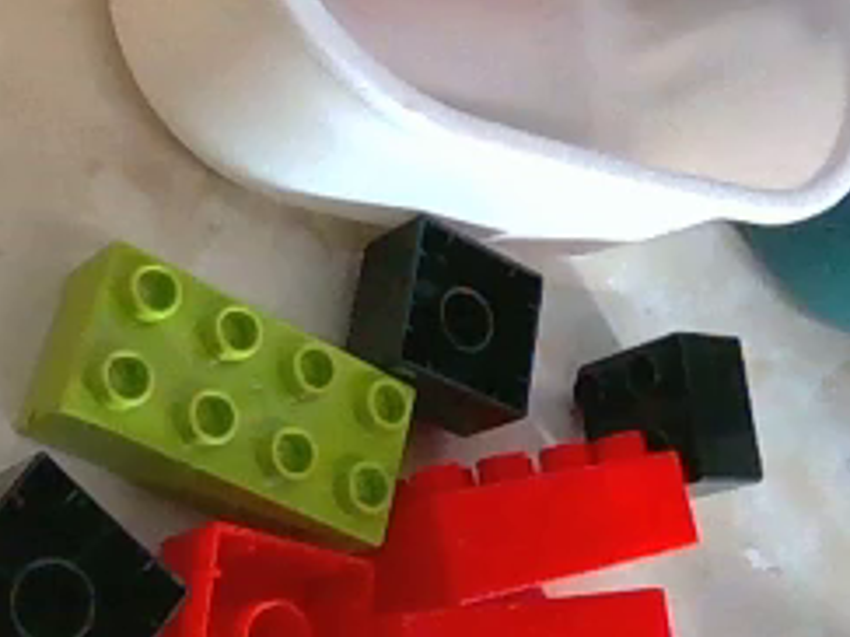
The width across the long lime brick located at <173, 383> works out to 0.032 m.
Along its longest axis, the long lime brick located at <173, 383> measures 0.064 m.
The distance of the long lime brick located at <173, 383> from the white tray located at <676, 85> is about 0.160 m.
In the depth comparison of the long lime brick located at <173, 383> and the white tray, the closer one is the long lime brick.
